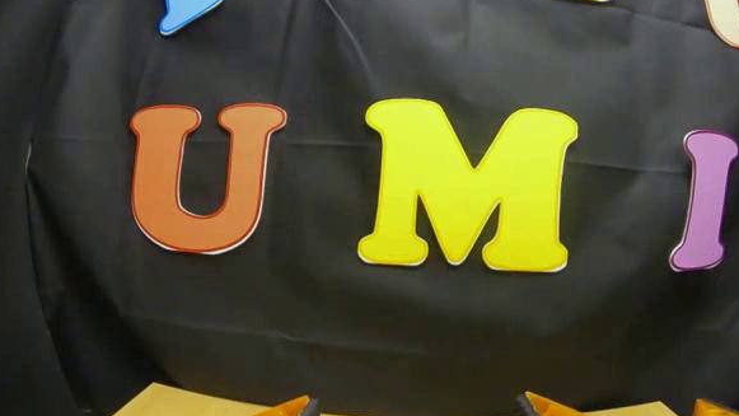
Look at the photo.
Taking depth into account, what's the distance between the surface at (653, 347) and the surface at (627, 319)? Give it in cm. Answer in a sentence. Measured in 3D, the distance from the surface at (653, 347) to the surface at (627, 319) is 11.1 centimeters.
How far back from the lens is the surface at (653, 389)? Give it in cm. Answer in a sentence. The photo places the surface at (653, 389) at a depth of 60.3 centimeters.
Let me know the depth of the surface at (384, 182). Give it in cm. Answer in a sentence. In camera coordinates, the surface at (384, 182) has a depth of 61.3 centimeters.
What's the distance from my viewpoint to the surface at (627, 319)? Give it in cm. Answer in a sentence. The estimated depth of the surface at (627, 319) from the camera is 60.2 centimeters.
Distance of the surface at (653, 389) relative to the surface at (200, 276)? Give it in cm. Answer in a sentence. The surface at (200, 276) and the surface at (653, 389) are 92.5 centimeters apart.
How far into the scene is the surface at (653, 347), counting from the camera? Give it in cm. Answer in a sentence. From the viewpoint of this photo, the surface at (653, 347) is 60.0 centimeters away.
